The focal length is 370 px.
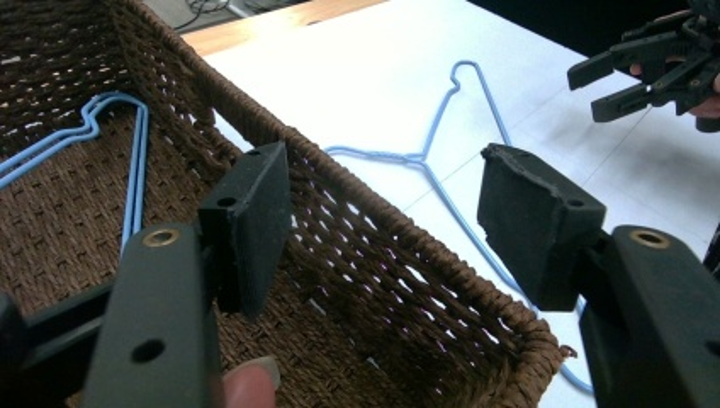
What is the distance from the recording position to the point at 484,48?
51.3 centimetres

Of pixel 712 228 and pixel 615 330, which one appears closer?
pixel 615 330

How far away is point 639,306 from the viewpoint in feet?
0.196

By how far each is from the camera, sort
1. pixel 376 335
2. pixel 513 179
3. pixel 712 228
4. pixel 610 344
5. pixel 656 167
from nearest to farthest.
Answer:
pixel 610 344
pixel 513 179
pixel 376 335
pixel 712 228
pixel 656 167

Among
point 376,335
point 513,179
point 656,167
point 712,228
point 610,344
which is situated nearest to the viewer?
point 610,344

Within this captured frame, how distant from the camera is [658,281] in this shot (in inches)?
2.45

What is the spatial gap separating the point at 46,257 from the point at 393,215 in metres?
0.236

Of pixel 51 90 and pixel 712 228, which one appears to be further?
pixel 712 228

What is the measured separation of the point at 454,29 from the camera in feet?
1.778

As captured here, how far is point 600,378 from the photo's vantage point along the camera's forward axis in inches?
2.75

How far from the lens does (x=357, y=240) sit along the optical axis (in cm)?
17.5

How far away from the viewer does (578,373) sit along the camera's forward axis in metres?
0.232

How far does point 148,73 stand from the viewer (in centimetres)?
28.1

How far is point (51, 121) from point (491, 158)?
363 millimetres

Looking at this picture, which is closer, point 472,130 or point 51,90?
point 51,90

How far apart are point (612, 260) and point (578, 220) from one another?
0.010 m

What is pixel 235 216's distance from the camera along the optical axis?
76 millimetres

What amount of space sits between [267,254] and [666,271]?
0.272 feet

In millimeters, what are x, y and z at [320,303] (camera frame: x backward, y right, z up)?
(-238, -25, -65)

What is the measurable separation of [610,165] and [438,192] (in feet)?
0.656

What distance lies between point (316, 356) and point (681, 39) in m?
0.403

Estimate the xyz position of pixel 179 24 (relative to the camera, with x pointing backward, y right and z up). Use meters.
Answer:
(-1.705, -0.837, 0.835)

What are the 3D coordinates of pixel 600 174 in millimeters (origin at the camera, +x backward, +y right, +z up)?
(-365, 242, 29)
